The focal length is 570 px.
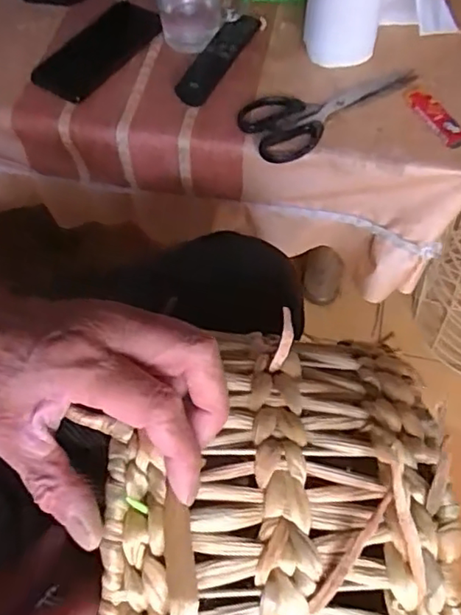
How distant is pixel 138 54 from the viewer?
2.105 ft

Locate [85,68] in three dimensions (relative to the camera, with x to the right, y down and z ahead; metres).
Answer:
(-0.165, -0.271, 0.629)

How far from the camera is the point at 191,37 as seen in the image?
644mm

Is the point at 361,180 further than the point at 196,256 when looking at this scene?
Yes

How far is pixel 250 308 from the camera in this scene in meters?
0.49

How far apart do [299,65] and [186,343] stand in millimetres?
481

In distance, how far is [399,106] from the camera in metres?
0.59

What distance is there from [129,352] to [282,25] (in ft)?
1.74

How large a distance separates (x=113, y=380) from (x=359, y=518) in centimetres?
13.9

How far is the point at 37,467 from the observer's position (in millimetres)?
268

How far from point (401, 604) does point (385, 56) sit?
55.3cm

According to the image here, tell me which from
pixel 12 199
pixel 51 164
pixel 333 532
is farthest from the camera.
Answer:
pixel 12 199

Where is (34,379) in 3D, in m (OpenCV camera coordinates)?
(-0.090, 0.033, 0.261)

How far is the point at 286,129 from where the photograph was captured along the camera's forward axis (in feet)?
1.90

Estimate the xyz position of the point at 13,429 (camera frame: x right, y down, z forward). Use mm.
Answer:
(-103, 57, 269)

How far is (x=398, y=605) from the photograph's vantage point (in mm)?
280

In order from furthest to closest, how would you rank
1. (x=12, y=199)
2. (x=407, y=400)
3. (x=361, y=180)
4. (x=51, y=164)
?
(x=12, y=199) > (x=51, y=164) > (x=361, y=180) > (x=407, y=400)

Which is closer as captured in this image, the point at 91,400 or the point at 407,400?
the point at 91,400

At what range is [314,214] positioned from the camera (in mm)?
640

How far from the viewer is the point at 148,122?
595 millimetres

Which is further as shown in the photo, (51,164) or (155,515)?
(51,164)

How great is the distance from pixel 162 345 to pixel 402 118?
1.422 feet
